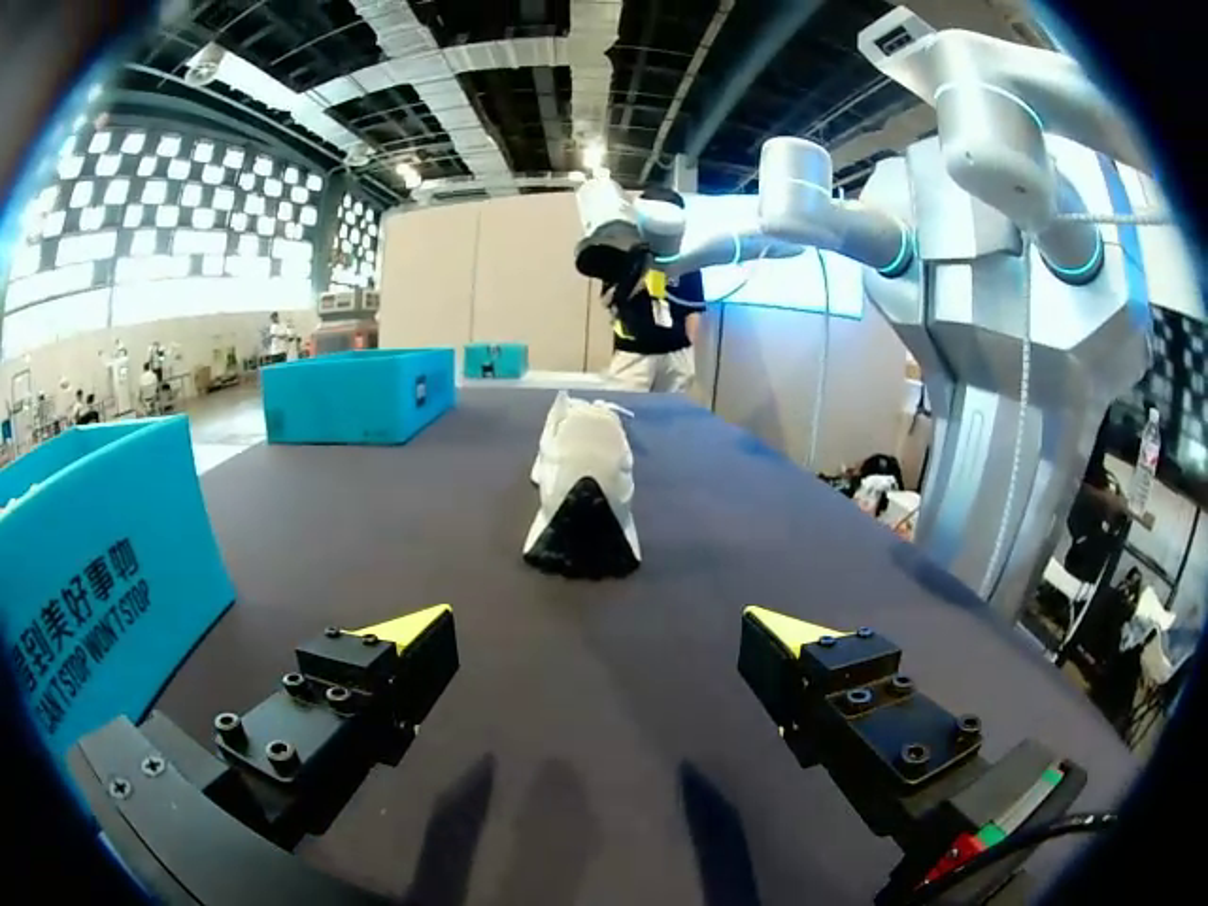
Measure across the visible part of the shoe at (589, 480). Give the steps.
True size: about 12.9 cm
Edge pixels: (579, 576), (599, 401)
Size in the image = sqrt((599 - 579)^2 + (576 - 401)^2) = 176 px
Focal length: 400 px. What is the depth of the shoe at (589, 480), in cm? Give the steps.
Depth = focal length * true size / size in the image = 400 * 12.9 / 176 = 29.3 cm
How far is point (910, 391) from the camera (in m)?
2.366
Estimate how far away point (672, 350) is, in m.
1.779
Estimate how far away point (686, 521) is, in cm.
39.3
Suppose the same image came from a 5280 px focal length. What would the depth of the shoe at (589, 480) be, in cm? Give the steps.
Depth = focal length * true size / size in the image = 5280 * 12.9 / 176 = 387.0 cm
